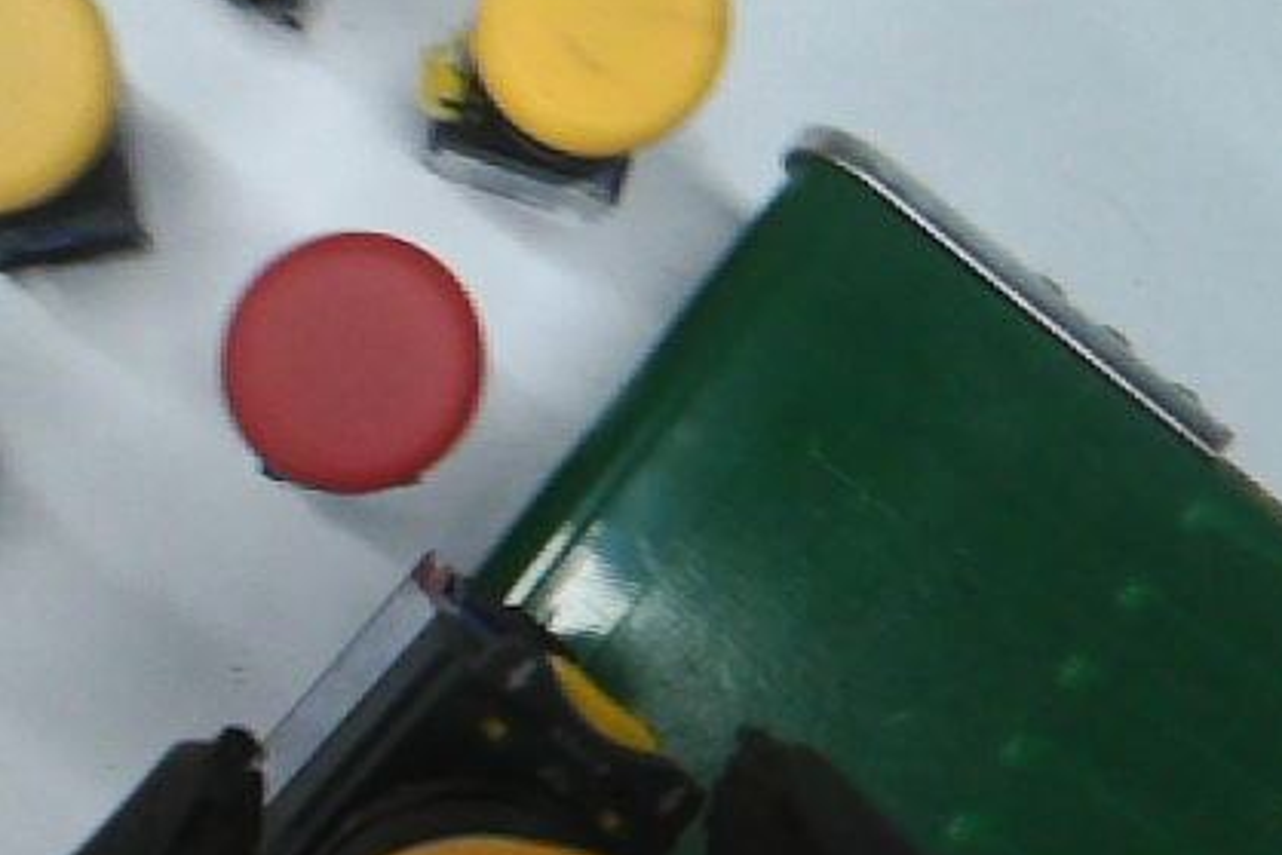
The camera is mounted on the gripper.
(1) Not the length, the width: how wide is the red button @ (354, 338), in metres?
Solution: Best guess: 0.037 m.
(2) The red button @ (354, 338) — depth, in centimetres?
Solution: 21.3 cm or so.
